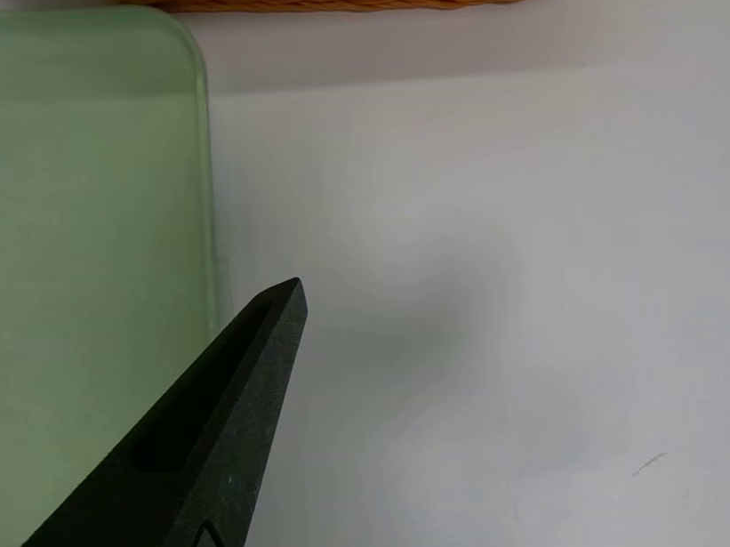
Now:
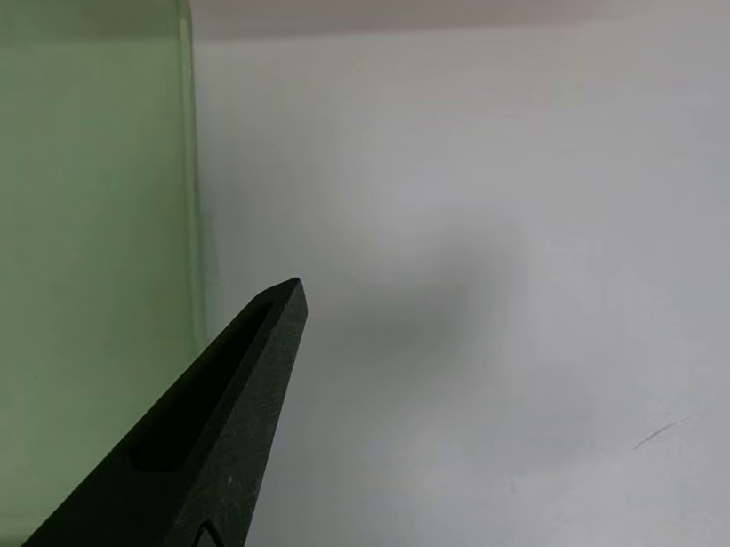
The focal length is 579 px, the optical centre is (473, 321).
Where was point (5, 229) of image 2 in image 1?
[34, 276]
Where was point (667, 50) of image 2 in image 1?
[655, 91]
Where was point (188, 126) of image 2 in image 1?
[204, 176]
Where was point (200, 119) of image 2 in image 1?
[215, 168]
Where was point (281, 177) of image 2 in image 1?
[292, 221]
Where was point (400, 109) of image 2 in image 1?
[403, 154]
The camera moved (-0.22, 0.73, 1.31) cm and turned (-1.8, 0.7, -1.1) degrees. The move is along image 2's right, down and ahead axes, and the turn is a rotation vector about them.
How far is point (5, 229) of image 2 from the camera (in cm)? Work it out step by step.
Same point in image 1: (34, 276)
Lens distortion: small
Corrected for the turn = (34, 276) rotated by (1.8, -0.7, 1.1) degrees = (22, 249)
Disparity in y = 249 - 229 = 20 px
Pixels from centre = 249 - 321 = -72 px
Depth = (focal length · move down - pixels from centre · move ahead) / disparity = (579 · 0.73 - (-72) · 1.31) / 20 = (422.67 - (-94.32)) / 20 = 516.99 / 20 = 25.8 cm
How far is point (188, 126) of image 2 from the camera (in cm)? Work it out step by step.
Same point in image 1: (204, 176)
Lens distortion: small
Corrected for the turn = (204, 176) rotated by (1.8, -0.7, 1.1) degrees = (196, 150)
Disparity in y = 150 - 126 = 24 px
Pixels from centre = 150 - 321 = -171 px
Depth = (focal length · move down - pixels from centre · move ahead) / disparity = (579 · 0.73 - (-171) · 1.31) / 24 = (422.67 - (-224.01)) / 24 = 646.68 / 24 = 26.9 cm
